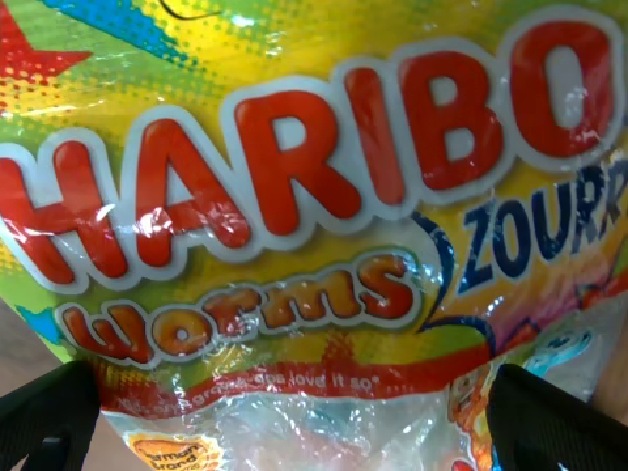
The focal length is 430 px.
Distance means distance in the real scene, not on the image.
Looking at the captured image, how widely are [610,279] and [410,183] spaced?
0.05 metres

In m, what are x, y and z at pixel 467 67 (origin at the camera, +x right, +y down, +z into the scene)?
(0.025, -0.028, 0.071)

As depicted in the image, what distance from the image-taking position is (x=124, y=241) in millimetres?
69

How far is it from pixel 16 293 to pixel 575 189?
0.340 feet

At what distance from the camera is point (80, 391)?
8.5 cm

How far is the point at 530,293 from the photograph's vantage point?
0.08 meters

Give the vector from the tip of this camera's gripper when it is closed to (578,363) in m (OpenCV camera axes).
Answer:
(0.077, 0.000, 0.021)

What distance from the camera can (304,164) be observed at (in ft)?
0.22

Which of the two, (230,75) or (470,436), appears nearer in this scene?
(230,75)

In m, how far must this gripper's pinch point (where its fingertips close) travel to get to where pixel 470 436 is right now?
0.05

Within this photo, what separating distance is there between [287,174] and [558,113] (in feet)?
0.16

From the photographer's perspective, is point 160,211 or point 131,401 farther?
point 131,401

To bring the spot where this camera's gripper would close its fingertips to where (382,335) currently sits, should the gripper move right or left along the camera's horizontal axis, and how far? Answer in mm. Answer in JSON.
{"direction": "right", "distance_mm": 19}

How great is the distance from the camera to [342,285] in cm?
7.5

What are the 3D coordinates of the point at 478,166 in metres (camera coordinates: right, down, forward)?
(0.028, -0.012, 0.074)

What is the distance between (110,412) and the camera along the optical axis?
0.09 metres

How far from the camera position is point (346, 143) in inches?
2.72

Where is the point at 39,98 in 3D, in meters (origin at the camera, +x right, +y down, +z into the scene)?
(-0.041, -0.021, 0.061)

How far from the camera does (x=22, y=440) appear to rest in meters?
0.07

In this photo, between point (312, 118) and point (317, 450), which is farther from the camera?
point (317, 450)

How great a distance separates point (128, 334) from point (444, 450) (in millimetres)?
77

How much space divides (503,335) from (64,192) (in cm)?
8.2

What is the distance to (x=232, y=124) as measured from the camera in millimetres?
66

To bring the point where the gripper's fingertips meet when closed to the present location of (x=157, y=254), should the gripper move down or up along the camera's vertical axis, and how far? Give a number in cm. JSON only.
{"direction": "up", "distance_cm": 3.1}
